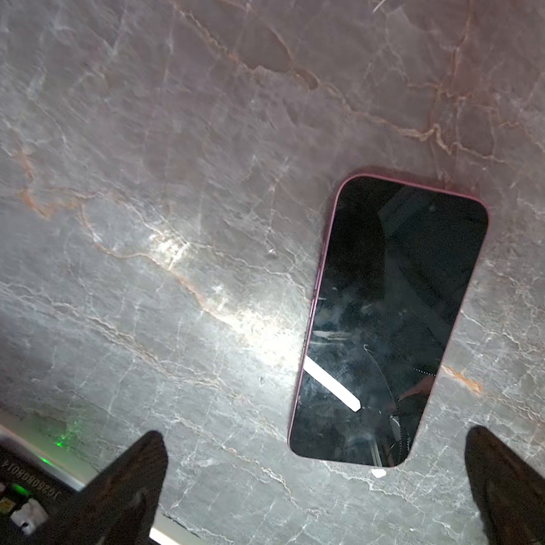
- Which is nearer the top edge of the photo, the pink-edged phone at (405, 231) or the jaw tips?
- the pink-edged phone at (405, 231)
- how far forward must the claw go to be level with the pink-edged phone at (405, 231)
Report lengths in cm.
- 6.7 centimetres
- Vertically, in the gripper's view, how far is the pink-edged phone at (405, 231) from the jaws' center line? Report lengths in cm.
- 4.1 centimetres up
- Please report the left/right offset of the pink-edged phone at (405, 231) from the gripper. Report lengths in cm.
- 4.0 centimetres right
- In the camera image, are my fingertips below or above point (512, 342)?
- below
